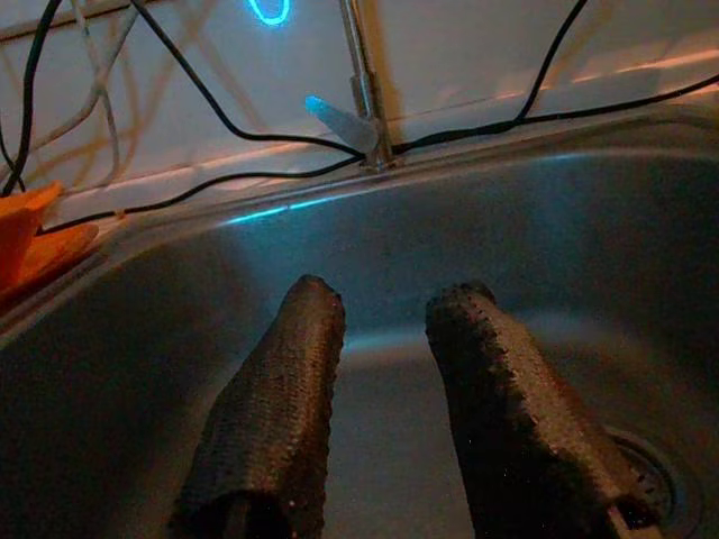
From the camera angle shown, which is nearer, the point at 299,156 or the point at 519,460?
the point at 519,460

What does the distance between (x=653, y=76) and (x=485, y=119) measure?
0.524 ft

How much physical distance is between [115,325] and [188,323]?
69 mm

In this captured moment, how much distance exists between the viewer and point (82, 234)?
40.1 centimetres

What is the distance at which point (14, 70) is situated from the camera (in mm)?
432

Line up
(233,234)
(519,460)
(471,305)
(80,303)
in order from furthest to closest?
1. (233,234)
2. (80,303)
3. (471,305)
4. (519,460)

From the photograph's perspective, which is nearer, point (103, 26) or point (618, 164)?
point (618, 164)

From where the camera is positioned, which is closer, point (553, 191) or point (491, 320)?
point (491, 320)

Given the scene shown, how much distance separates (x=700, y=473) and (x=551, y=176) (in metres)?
0.230

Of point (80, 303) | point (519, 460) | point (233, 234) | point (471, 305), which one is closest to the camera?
point (519, 460)

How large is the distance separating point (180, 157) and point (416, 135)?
0.836ft

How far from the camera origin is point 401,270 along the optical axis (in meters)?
0.409

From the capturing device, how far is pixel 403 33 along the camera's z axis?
1.403 feet

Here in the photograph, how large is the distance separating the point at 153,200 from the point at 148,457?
0.274 metres

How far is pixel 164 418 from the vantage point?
14.64 inches

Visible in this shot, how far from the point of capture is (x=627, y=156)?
336 mm

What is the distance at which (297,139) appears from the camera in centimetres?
46.2

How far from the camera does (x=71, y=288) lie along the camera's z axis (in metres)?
0.330

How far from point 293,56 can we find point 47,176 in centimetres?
31.0

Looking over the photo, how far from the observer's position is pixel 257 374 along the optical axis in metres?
0.067

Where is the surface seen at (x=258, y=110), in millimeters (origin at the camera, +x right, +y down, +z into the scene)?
(-102, -156, 460)

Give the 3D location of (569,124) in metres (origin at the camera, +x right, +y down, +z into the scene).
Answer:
(0.200, -0.131, 0.421)

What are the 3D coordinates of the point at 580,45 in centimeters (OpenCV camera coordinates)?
(21.3, -20.8, 42.4)
